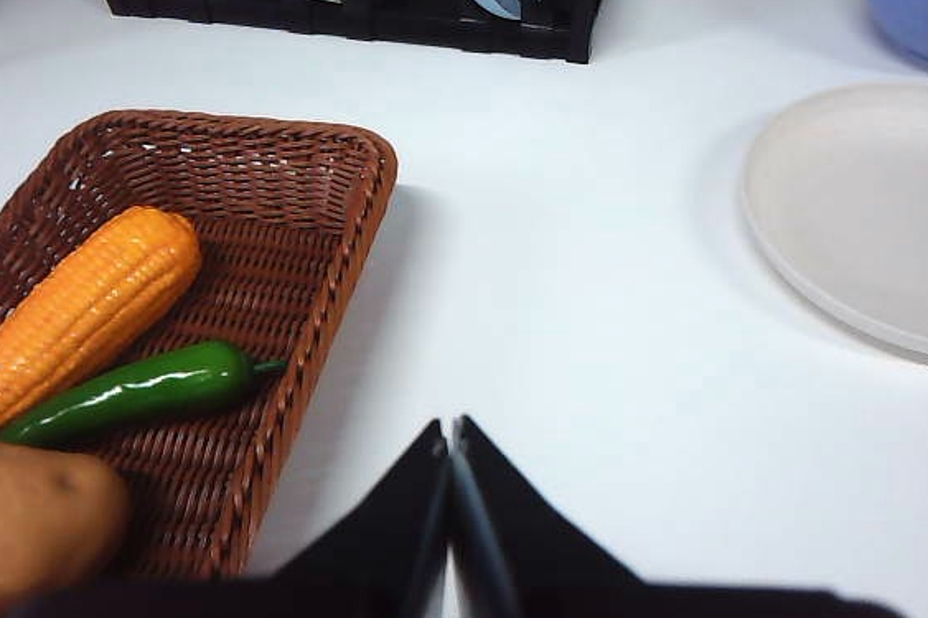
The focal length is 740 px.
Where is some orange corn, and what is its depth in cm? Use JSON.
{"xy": [81, 315], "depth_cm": 34.5}
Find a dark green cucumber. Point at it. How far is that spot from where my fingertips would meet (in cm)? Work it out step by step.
Where the fingertips would meet: at (457, 472), depth ≈ 12.3 cm
Dark green cucumber: at (134, 389), depth ≈ 33.1 cm
Ahead = object depth - fingertip depth = 33.1 - 12.3 = 20.8 cm
Right of the fingertips ≈ -14.2 cm
Down from the fingertips ≈ 1.3 cm
Straight-line distance = √(ahead² + right² + down²) = √(20.8² + (-14.2)² + 1.3²) = 25.2 cm
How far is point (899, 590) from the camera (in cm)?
29.5
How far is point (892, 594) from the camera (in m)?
0.294
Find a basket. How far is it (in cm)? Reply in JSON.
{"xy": [299, 167], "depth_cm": 41.5}
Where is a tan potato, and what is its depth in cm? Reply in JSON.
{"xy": [2, 519], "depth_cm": 26.4}
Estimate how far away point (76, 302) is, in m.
0.346
